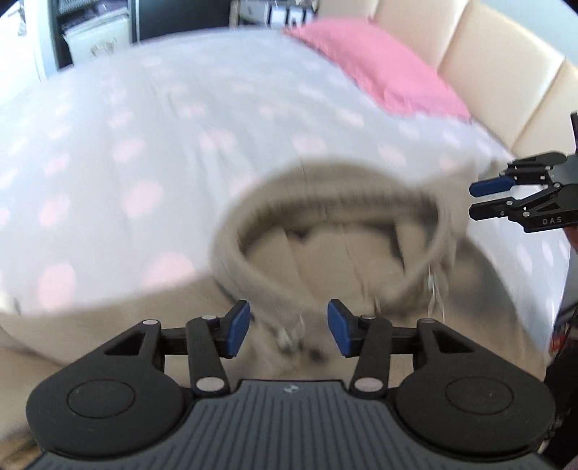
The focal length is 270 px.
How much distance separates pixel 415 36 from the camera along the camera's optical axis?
92.6cm

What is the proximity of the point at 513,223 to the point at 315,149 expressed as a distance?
20.75 inches

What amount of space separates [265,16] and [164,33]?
0.925 metres

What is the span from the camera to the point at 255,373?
25.1cm

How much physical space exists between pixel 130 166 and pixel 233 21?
2.063 meters

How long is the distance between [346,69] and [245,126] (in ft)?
1.919

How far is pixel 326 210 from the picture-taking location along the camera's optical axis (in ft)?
1.098

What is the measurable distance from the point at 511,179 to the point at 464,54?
3.402 feet

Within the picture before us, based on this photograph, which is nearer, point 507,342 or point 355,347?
point 355,347

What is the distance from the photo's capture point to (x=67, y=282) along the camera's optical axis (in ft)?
0.913

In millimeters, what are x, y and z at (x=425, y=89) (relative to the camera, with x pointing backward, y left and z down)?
(-747, -467, -524)

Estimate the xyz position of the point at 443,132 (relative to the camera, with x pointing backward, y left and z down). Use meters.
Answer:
(-0.694, -0.471, -0.333)

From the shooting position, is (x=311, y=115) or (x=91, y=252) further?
(x=311, y=115)

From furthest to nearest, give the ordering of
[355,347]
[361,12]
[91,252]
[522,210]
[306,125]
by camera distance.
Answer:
[361,12]
[306,125]
[91,252]
[522,210]
[355,347]

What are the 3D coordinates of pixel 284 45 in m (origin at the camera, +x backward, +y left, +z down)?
(-0.964, 0.021, -0.854)

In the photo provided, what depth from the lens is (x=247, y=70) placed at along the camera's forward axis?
0.720 m

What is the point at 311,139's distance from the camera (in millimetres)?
532

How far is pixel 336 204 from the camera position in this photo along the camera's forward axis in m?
0.334

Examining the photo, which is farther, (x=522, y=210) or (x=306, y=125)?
(x=306, y=125)

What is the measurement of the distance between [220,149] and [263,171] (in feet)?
0.321

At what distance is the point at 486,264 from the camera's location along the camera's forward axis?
0.387m

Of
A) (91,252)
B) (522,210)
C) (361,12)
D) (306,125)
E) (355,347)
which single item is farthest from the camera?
(361,12)

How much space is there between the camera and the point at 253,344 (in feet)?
0.864
